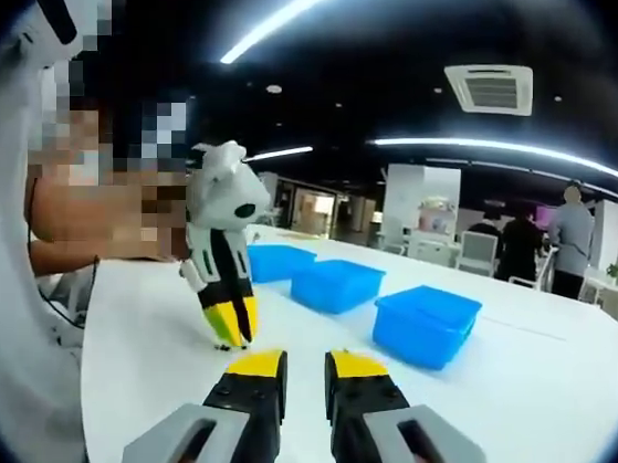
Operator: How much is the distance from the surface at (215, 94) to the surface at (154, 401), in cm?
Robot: 394.5 centimetres
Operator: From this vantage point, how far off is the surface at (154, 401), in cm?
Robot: 11.1 centimetres
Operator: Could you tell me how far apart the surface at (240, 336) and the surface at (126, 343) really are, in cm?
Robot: 13.0 centimetres
